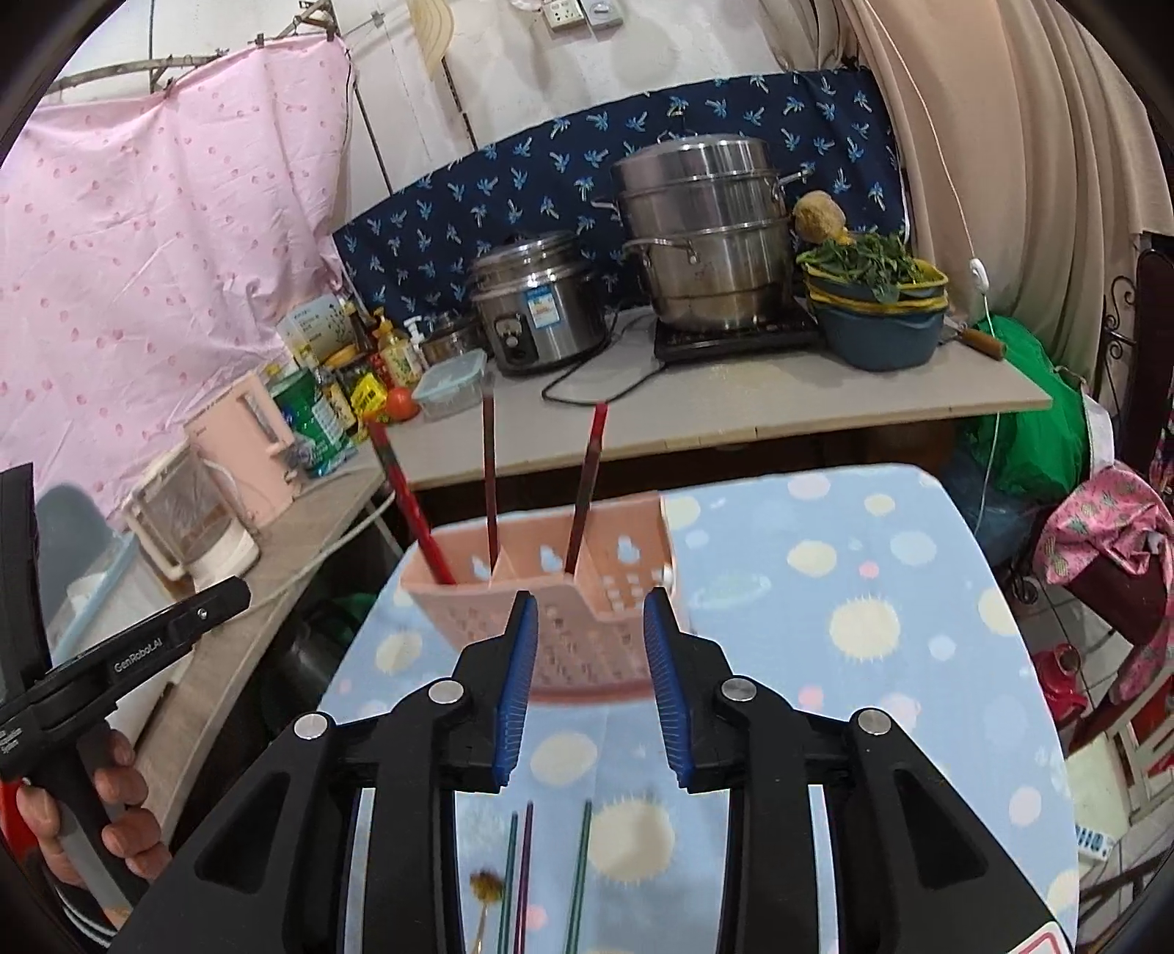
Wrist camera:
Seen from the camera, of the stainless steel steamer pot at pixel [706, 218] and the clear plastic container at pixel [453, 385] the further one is the clear plastic container.
